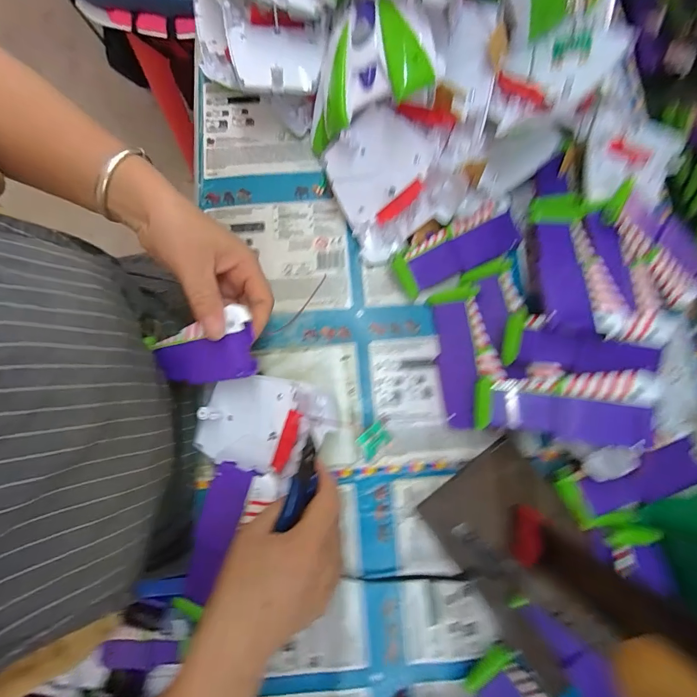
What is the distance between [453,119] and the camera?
288 mm

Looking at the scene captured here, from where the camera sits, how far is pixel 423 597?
0.29 metres

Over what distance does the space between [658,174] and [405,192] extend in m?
0.24

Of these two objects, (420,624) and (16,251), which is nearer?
(16,251)

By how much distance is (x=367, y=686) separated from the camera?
0.28 metres

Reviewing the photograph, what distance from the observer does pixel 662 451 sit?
0.30 metres

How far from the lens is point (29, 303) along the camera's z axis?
197 mm

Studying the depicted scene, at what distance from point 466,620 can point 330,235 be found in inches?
13.55

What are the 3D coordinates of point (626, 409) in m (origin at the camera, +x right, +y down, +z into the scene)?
(0.201, 0.044, 0.262)

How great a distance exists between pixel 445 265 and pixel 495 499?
0.20m

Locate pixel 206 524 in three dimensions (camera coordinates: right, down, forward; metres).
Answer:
(-0.113, 0.140, 0.289)

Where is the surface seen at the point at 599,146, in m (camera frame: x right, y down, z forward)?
(0.216, -0.173, 0.311)

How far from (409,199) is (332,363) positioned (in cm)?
15.7

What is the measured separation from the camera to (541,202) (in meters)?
0.33

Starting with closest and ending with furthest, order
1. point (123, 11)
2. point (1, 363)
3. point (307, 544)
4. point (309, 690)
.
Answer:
point (1, 363)
point (307, 544)
point (309, 690)
point (123, 11)

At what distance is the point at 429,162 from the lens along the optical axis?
0.970 ft

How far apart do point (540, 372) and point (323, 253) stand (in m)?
0.21

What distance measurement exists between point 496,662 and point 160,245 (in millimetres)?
392

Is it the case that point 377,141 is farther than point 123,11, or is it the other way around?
point 123,11

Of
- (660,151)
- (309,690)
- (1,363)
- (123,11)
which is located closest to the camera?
(1,363)

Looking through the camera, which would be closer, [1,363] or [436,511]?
[1,363]

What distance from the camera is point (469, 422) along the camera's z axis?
0.30 meters

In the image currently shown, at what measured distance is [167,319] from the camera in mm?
351
